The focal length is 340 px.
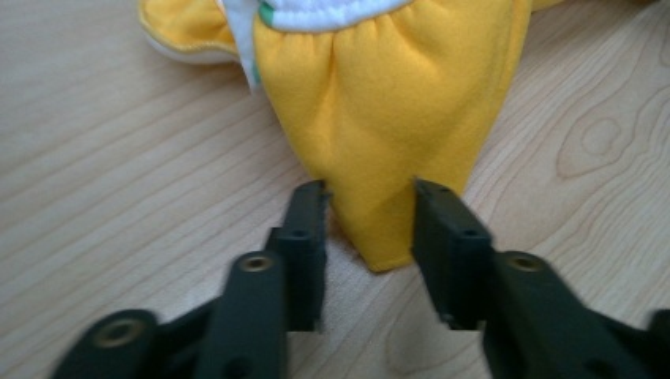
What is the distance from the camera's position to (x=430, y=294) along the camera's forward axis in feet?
0.27

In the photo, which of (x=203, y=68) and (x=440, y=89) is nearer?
(x=440, y=89)

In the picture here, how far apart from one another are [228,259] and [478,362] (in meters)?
0.08

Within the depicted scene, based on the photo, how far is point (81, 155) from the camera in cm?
12.4

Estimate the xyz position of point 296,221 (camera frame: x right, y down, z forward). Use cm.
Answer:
(-0.9, 0.7, 7.6)

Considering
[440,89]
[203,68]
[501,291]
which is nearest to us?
[501,291]

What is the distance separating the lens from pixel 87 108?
0.438ft

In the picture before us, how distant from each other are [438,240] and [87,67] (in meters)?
0.16

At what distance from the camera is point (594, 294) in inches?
4.49

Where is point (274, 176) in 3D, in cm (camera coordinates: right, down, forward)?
(-2.2, -0.5, 12.6)

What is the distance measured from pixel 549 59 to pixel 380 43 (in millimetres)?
126

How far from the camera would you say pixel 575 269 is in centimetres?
11.7

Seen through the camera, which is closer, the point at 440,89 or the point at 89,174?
the point at 440,89

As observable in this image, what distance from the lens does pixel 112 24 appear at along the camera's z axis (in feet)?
0.51

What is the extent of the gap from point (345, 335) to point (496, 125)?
104 mm

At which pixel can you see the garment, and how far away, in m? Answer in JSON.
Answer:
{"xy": [395, 103], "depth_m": 0.083}

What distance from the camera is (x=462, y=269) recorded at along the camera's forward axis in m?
0.07

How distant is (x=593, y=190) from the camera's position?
132mm
